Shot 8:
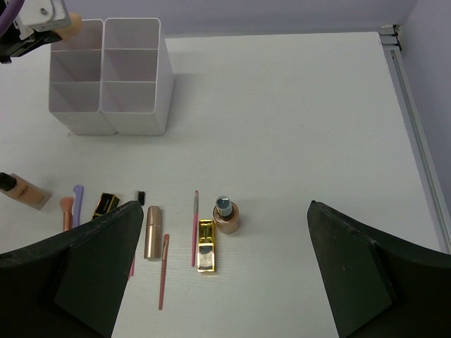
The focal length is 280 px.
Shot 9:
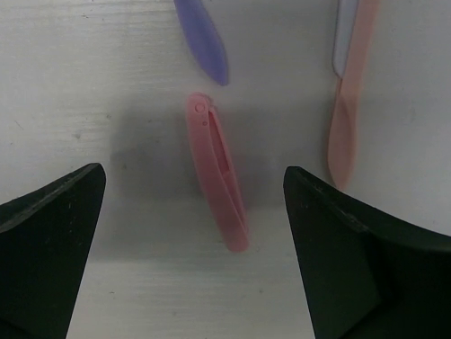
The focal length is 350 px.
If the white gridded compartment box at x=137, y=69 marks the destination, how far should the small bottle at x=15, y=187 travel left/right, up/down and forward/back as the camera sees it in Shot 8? 157 millimetres right; 203 millimetres up; 84 millimetres forward.
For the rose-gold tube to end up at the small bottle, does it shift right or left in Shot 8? Left.
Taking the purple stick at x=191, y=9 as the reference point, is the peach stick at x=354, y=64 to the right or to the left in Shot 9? Right.
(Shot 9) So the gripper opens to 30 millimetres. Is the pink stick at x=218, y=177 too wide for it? No.
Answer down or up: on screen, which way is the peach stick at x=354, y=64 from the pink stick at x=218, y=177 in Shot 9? Up.
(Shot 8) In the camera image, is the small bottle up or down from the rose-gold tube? Up.
